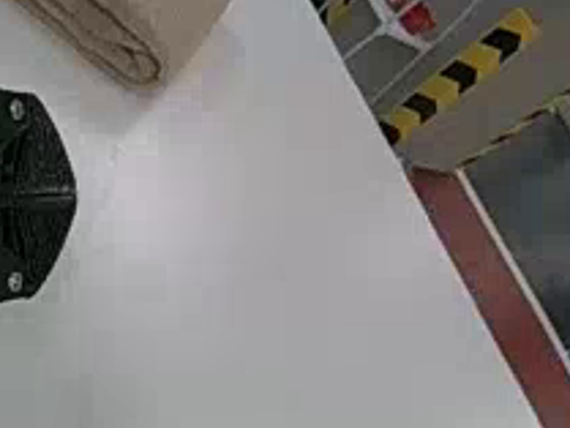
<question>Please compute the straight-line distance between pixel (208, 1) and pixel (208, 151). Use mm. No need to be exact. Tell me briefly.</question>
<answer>As the crow flies, pixel (208, 1) to pixel (208, 151) is 128 millimeters.</answer>
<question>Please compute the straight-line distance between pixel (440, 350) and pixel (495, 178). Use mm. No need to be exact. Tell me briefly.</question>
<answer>As the crow flies, pixel (440, 350) to pixel (495, 178) is 3342 millimeters.</answer>
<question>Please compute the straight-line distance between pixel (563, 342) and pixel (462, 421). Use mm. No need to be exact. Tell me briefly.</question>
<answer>As the crow flies, pixel (563, 342) to pixel (462, 421) is 2806 millimeters.</answer>
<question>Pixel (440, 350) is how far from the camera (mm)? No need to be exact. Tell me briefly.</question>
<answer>The camera depth at pixel (440, 350) is 457 millimeters.</answer>
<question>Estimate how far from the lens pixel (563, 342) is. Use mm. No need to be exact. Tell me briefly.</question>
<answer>The camera sees pixel (563, 342) at a depth of 2910 millimeters.</answer>
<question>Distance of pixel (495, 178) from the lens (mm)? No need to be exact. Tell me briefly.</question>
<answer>Pixel (495, 178) is at a depth of 3581 millimeters.</answer>
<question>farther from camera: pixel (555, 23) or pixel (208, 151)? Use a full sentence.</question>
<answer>When pixel (555, 23) and pixel (208, 151) are compared by camera distance, the farther is pixel (555, 23).</answer>
